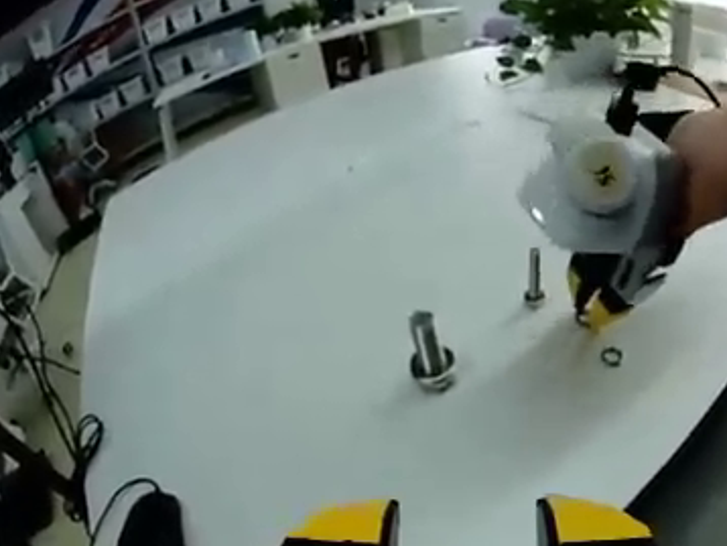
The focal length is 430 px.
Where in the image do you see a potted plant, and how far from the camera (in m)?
(598, 1), 0.725 m

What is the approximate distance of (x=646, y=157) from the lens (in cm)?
17.3

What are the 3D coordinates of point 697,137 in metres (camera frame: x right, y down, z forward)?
(0.180, -0.083, 0.178)

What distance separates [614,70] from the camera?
87.4cm

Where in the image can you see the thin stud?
(535,275)

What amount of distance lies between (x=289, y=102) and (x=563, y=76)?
255.6 centimetres

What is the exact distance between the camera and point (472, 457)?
271 mm

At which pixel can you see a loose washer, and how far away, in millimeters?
[612,356], 297 millimeters

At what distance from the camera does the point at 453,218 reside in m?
0.504

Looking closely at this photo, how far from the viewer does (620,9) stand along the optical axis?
72.4cm

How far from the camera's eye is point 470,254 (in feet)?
1.449

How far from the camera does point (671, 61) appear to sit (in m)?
0.913

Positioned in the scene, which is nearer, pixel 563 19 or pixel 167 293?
pixel 167 293

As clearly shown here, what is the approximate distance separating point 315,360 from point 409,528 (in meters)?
0.179

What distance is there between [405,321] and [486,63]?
102.6 centimetres

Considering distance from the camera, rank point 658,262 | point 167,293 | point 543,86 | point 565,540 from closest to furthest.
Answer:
point 565,540
point 658,262
point 167,293
point 543,86

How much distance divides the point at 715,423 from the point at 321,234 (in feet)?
1.567

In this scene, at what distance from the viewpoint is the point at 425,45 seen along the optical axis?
319.7 cm

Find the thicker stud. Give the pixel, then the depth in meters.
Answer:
(431, 348), 0.302 meters

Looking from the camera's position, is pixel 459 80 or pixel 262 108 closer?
pixel 459 80

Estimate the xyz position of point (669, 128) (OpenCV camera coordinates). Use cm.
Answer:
(17.4, -9.2, 19.6)
